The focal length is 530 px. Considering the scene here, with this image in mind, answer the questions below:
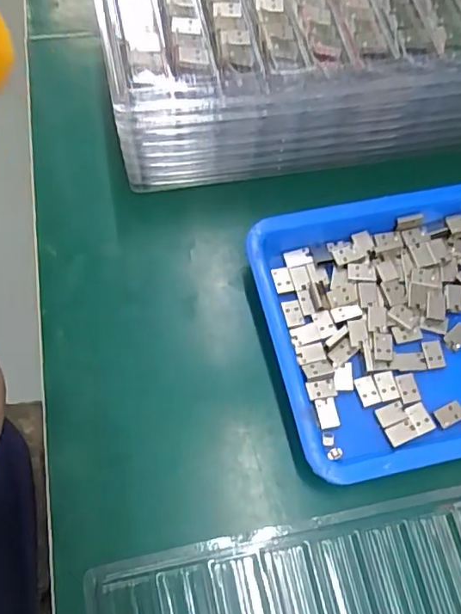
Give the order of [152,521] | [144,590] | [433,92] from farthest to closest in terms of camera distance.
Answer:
[433,92], [152,521], [144,590]

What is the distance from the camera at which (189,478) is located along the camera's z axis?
0.971 ft

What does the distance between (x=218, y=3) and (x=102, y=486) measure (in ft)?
1.02

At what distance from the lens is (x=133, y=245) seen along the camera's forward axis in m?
0.37

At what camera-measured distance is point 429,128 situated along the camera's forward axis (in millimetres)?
388

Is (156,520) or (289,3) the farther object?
(289,3)

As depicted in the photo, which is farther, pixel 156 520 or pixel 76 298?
pixel 76 298

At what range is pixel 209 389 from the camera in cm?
32.3

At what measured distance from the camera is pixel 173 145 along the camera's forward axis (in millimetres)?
359

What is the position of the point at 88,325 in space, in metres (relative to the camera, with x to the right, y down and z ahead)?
(-0.091, 0.016, 0.339)

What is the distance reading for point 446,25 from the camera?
1.195 ft

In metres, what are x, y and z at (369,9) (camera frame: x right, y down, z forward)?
(0.087, -0.182, 0.366)

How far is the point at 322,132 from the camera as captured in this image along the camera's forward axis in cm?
37.0

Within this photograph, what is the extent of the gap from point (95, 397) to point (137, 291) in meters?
0.07

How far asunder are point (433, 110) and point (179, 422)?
0.27 m

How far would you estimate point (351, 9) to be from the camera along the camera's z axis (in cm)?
36.7

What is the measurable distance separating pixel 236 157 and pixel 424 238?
0.14 meters

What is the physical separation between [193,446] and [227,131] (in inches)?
7.85

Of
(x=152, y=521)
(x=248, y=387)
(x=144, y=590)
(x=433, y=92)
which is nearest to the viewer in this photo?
(x=144, y=590)

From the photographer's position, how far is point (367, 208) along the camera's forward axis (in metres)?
0.35

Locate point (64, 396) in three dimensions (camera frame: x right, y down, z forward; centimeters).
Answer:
(-10.3, 5.8, 31.9)

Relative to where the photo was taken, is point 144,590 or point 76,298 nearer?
point 144,590
